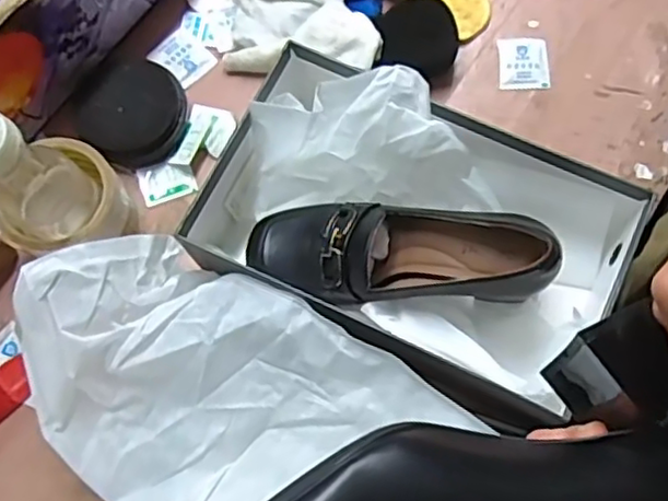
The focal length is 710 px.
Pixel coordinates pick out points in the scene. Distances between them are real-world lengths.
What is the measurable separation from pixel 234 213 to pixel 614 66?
362 millimetres

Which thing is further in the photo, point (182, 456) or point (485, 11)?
point (485, 11)

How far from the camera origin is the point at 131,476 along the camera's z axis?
0.491m

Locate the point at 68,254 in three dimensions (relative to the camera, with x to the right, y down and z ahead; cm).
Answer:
(-17.2, 0.2, 46.4)

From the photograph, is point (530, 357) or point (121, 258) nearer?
point (121, 258)

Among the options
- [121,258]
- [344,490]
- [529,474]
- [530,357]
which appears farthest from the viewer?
[530,357]

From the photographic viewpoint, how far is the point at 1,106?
0.563m

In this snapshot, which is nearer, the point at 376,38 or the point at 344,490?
the point at 344,490

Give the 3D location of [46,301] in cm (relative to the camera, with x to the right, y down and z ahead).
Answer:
(-18.2, 3.2, 45.6)

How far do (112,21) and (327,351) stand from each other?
1.142ft

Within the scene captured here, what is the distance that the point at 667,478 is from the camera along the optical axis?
0.859 ft

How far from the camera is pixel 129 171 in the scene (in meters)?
0.611

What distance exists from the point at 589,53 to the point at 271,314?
0.382m

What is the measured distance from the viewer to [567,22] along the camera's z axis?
25.32 inches

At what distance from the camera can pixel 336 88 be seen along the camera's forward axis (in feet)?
1.715

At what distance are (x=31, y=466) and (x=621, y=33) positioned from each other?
616mm

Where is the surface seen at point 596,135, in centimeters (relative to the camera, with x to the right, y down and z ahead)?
(22.7, -10.0, 60.5)

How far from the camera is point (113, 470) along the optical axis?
489 millimetres

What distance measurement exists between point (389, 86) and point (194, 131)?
198 millimetres

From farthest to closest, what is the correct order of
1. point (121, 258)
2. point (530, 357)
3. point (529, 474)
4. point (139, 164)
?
point (139, 164)
point (530, 357)
point (121, 258)
point (529, 474)

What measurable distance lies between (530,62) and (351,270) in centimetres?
26.6

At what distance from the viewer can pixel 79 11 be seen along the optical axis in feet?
1.858

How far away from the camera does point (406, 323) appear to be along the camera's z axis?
0.517 meters
